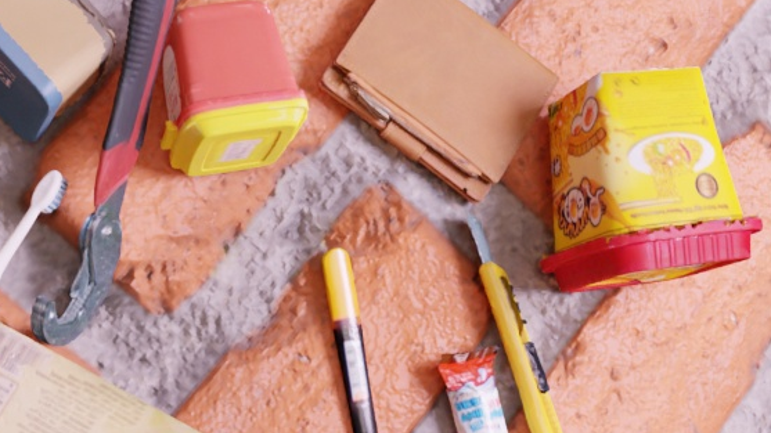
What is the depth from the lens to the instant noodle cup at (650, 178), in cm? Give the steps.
Edges: (648, 70), (648, 283)
Actual size across the line of sight: about 13.4 cm
Size in the image = 283 - 70 = 213 px
Focal length: about 1270 px
Distance from the camera = focal length * actual size / size in the image = 1270 * 13.4 / 213 = 79.9 cm
